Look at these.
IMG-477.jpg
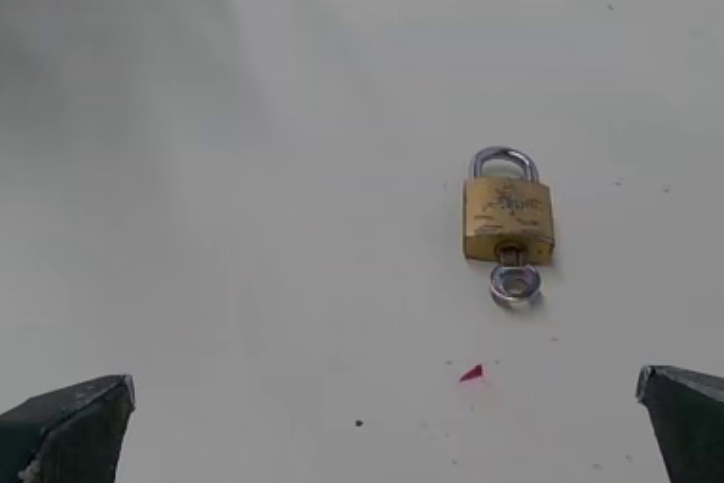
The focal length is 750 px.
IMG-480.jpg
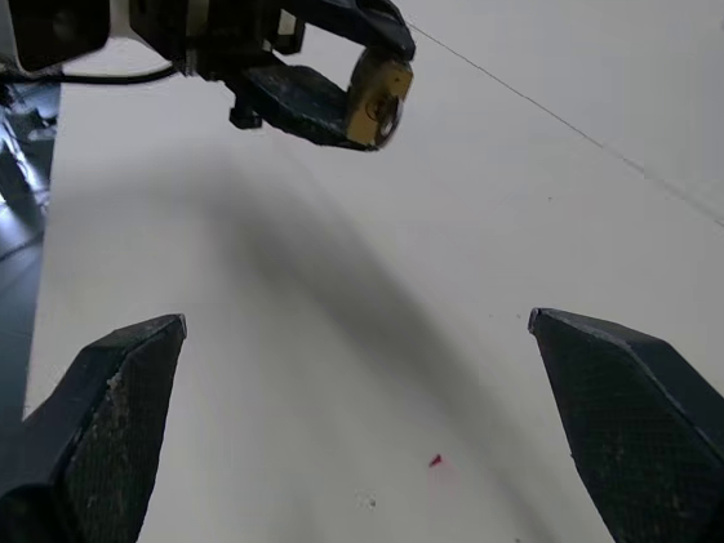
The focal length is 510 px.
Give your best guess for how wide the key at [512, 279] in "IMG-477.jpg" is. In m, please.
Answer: 0.012 m
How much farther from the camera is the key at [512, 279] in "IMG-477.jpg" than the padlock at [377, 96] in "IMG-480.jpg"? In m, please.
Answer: 0.063 m
